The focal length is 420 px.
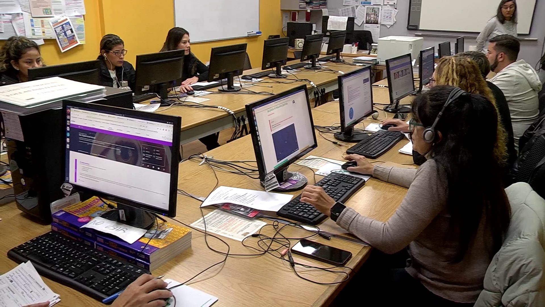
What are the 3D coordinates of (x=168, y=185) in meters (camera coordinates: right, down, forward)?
(-0.31, 0.09, 1.25)

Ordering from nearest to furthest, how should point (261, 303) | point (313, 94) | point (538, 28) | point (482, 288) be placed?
1. point (261, 303)
2. point (482, 288)
3. point (313, 94)
4. point (538, 28)

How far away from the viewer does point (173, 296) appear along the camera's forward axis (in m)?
1.12

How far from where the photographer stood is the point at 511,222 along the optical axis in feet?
4.29

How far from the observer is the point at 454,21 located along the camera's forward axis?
21.6 feet

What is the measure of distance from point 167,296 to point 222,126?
209 centimetres

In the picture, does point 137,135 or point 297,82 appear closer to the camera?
point 137,135

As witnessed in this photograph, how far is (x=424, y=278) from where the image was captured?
1470 millimetres

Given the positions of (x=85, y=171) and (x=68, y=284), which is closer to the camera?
(x=68, y=284)

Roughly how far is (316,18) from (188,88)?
4.64 meters

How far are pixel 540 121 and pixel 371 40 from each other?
4.16 meters

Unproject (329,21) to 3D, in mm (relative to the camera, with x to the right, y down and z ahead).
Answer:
(830, -1908, 6078)

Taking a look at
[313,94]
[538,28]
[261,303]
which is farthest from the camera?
[538,28]

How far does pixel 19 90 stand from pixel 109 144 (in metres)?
0.51

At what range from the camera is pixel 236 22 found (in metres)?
6.45

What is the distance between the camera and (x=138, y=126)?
4.13 feet

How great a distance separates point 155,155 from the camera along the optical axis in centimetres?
125

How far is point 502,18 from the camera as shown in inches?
213

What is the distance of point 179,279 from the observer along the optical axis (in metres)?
1.20

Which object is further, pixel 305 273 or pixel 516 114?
pixel 516 114

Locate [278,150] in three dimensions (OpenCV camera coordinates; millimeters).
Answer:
(25, -11, 1739)

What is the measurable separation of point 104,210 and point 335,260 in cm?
80

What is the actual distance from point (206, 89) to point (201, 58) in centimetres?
221
